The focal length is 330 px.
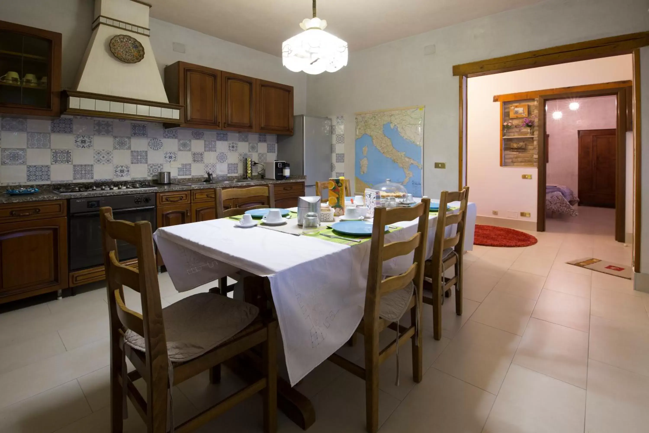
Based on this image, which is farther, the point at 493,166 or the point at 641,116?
the point at 493,166

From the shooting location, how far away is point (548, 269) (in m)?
3.43

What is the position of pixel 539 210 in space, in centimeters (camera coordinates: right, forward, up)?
(335, 520, 10)

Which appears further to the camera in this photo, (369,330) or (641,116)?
(641,116)

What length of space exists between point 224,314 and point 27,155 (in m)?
2.86

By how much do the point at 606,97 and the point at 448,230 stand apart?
8065 mm

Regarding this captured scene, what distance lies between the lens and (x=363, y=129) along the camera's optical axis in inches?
183

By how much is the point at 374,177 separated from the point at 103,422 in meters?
3.87

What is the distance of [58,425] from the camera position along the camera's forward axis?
4.55 ft

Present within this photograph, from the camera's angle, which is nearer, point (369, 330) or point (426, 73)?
point (369, 330)

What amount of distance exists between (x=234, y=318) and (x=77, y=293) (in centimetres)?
229

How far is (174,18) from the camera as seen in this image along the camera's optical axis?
3611mm

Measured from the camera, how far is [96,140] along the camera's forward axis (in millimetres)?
3264

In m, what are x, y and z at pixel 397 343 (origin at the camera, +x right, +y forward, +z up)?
(0.32, 1.47, -0.56)

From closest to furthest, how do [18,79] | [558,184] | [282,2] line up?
[18,79]
[282,2]
[558,184]

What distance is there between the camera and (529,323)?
7.49ft

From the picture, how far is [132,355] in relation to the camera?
3.79ft

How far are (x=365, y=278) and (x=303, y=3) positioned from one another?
9.72 ft

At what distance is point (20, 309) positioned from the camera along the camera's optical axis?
2490mm

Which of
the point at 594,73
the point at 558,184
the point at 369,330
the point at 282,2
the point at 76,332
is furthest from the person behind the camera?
the point at 558,184

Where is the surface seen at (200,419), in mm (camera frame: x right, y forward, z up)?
(-401, 1080, -659)

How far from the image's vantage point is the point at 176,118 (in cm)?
342

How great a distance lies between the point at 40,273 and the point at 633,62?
5.13 meters
